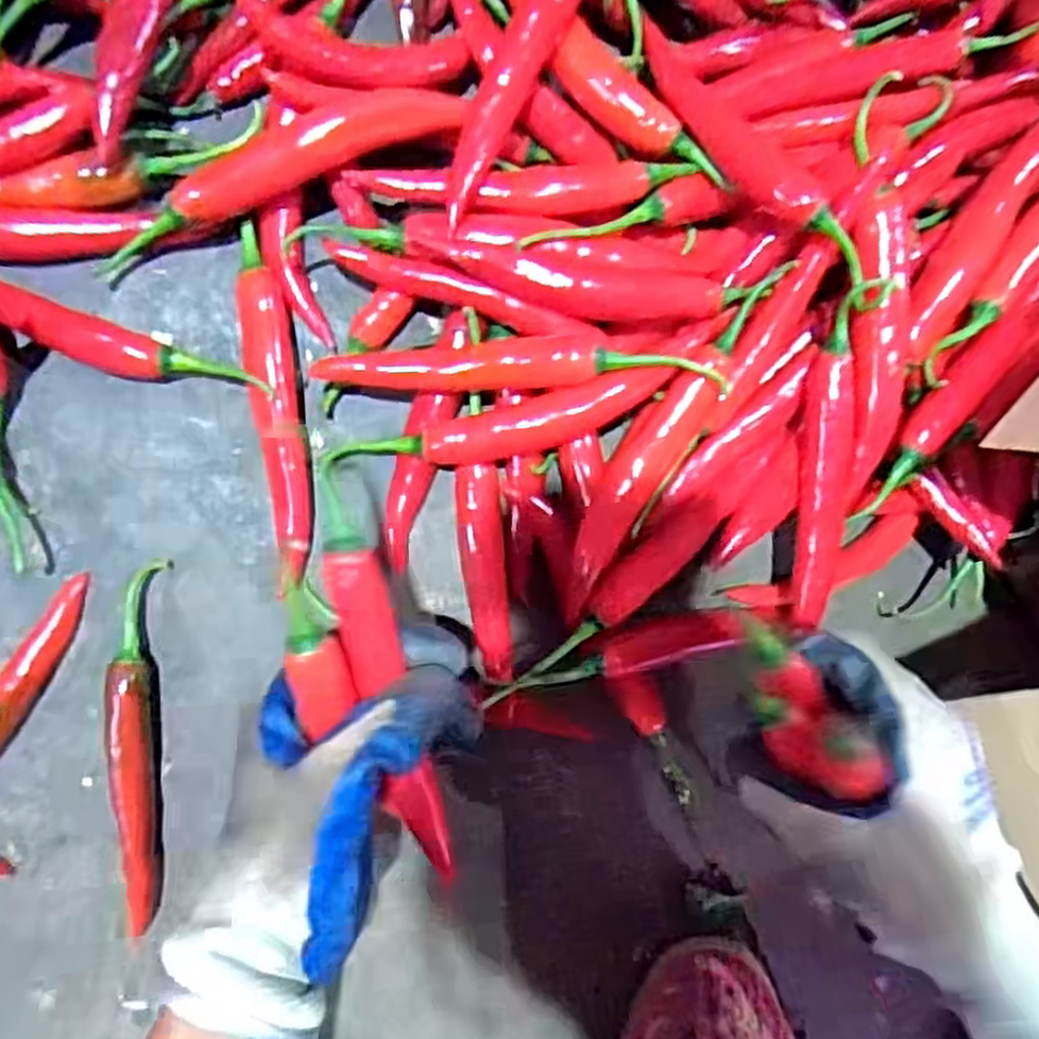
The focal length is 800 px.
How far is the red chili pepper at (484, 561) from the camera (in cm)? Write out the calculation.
Endpoints: (473, 464), (495, 682)
Real size: about 10.3 cm
Apparent size = sqrt((495 - 473)^2 + (682 - 464)^2) = 219 px
Distance = focal length * real size / apparent size = 800 * 10.3 / 219 = 37.6 cm
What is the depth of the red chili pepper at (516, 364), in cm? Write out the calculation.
Endpoints: (310, 369), (712, 361)
Real size: about 18.2 cm
Apparent size = sqrt((712 - 310)^2 + (369 - 361)^2) = 402 px
Distance = focal length * real size / apparent size = 800 * 18.2 / 402 = 36.2 cm
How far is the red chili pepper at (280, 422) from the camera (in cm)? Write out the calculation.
Endpoints: (248, 219), (297, 581)
Real size: about 16.5 cm
Apparent size = sqrt((297 - 248)^2 + (581 - 219)^2) = 365 px
Distance = focal length * real size / apparent size = 800 * 16.5 / 365 = 36.2 cm
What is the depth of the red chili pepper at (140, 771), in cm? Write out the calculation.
Endpoints: (137, 572), (130, 937)
Real size: about 16.3 cm
Apparent size = sqrt((137 - 130)^2 + (937 - 572)^2) = 365 px
Distance = focal length * real size / apparent size = 800 * 16.3 / 365 = 35.7 cm
